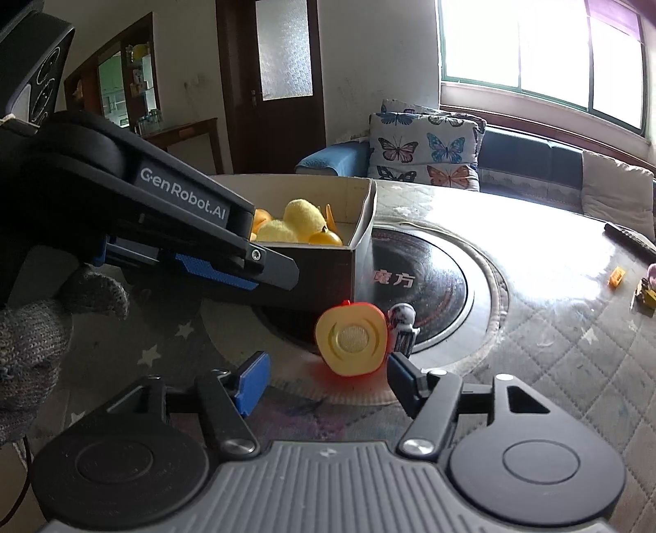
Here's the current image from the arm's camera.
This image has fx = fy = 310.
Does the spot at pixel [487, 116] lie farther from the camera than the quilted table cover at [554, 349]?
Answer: Yes
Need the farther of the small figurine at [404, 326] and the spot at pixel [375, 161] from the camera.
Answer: That would be the spot at pixel [375, 161].
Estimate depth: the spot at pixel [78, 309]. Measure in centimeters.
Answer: Its depth is about 9.4 cm.
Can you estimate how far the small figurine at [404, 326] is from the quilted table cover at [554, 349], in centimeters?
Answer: Roughly 14.8 cm.
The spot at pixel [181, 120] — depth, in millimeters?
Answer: Around 2244 mm.
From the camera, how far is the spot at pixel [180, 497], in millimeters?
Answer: Looks like 39 mm.
